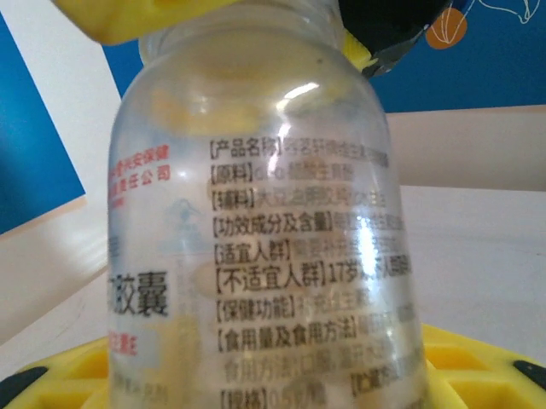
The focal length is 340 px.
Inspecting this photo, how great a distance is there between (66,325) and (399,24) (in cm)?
51.8

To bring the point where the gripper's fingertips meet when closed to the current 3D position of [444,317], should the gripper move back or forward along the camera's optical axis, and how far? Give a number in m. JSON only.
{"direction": "forward", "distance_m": 0.255}

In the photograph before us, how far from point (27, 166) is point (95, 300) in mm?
213

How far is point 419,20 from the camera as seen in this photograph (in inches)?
3.76

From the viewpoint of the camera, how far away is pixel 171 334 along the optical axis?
4.8 cm

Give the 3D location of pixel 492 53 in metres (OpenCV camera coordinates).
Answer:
(0.350, -0.241, 0.530)

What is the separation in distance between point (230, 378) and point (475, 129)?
67.2cm

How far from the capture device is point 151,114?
2.19 inches

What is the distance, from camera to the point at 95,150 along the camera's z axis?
1.803ft

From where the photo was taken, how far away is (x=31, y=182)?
47.4 centimetres

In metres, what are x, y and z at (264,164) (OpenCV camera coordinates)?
(-0.001, -0.006, 0.051)

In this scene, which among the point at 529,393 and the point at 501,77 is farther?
the point at 501,77

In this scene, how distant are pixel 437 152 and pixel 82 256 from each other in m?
0.66

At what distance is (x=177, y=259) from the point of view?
0.163 ft

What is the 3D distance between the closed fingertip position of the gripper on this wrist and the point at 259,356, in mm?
50

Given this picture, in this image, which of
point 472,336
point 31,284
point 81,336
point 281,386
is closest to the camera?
point 281,386

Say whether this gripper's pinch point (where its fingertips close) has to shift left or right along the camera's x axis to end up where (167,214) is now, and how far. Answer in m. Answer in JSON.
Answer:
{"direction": "left", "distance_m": 0.018}

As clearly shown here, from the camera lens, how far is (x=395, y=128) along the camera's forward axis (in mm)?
655

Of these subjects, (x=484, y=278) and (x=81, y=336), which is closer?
(x=484, y=278)

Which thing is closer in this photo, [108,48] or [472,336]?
[472,336]

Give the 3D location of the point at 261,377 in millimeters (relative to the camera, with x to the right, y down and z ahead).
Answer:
(-2, 24, 46)

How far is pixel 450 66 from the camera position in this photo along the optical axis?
56.6 cm

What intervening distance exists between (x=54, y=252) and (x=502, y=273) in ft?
2.01

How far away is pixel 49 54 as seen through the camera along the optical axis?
48.2cm

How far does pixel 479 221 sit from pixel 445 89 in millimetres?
244

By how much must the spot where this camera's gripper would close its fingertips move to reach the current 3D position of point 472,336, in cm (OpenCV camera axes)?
(19.1, 9.4, 22.9)

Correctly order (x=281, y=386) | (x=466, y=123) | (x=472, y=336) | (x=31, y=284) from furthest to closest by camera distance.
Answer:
(x=466, y=123) → (x=31, y=284) → (x=472, y=336) → (x=281, y=386)
